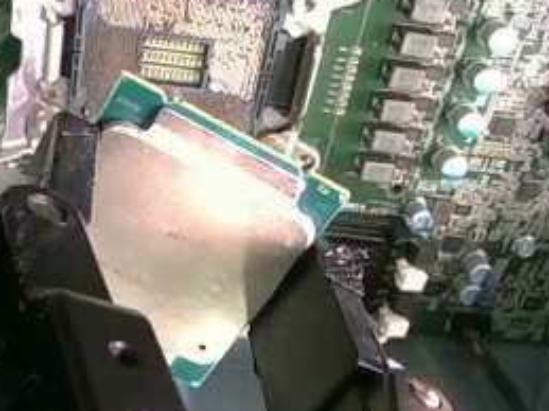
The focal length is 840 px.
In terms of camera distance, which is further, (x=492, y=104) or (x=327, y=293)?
(x=492, y=104)

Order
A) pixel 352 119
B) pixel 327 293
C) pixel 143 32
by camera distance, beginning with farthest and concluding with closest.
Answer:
pixel 352 119, pixel 143 32, pixel 327 293

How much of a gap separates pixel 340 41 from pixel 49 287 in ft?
0.586

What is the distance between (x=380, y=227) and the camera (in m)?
0.293

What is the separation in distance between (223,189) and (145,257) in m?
0.020

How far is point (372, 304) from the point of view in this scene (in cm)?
30.4

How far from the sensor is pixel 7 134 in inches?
9.62

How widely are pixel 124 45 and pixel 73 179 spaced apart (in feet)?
0.419

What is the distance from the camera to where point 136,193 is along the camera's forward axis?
14.0 centimetres

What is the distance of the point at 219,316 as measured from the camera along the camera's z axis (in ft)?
0.518

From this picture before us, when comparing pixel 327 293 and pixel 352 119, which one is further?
pixel 352 119

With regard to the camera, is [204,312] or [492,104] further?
[492,104]

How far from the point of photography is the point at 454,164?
0.904ft

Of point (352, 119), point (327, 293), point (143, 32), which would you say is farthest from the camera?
point (352, 119)

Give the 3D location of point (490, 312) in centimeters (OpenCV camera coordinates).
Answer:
(7.7, 3.9, 31.9)

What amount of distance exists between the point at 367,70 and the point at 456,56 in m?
0.026

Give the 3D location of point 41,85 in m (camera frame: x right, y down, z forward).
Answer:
(-0.069, -0.036, 0.245)

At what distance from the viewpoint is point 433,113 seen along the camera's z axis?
27.4 cm

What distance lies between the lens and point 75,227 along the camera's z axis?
0.111m

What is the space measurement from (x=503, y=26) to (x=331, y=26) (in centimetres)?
4.8

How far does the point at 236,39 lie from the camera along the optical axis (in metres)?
0.251

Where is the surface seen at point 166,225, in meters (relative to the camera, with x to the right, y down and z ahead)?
(-0.019, 0.003, 0.144)

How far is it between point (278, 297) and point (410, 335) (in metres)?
0.176
